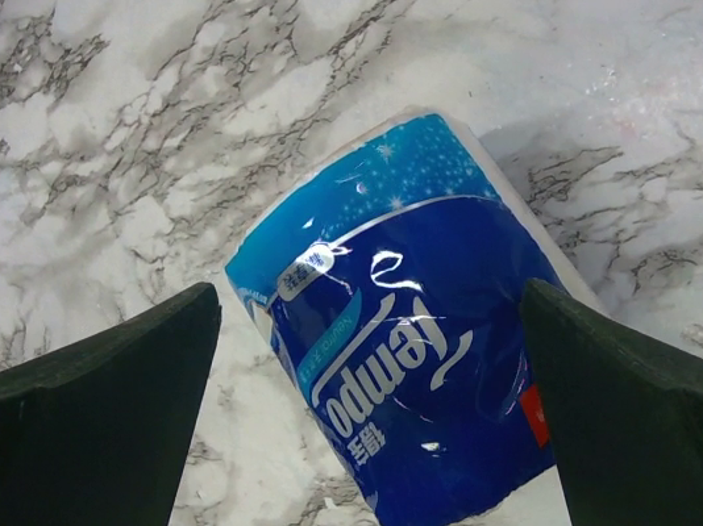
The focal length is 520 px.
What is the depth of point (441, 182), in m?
0.15
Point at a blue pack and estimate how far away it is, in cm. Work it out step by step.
Position in the image: (390, 268)
Endpoints: (321, 167), (523, 483)
Apparent size = sqrt((523 - 321)^2 + (483 - 167)^2) = 375 px
Actual size ≈ 10.5 cm
Depth = focal length * actual size / apparent size = 520 * 10.5 / 375 = 14.6 cm
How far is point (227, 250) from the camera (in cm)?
29.9
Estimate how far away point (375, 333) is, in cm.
14.8
